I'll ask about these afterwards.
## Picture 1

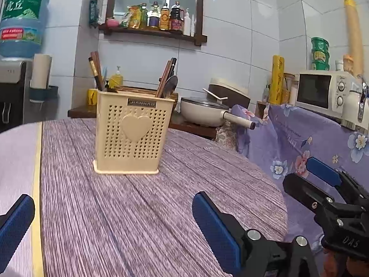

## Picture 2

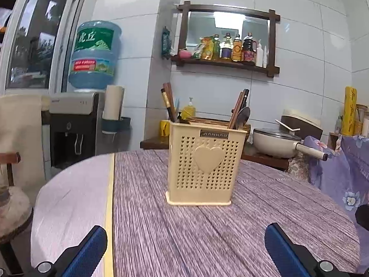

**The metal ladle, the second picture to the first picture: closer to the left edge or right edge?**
left edge

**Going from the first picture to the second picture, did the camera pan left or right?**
left

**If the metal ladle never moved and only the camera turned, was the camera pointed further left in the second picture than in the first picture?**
yes

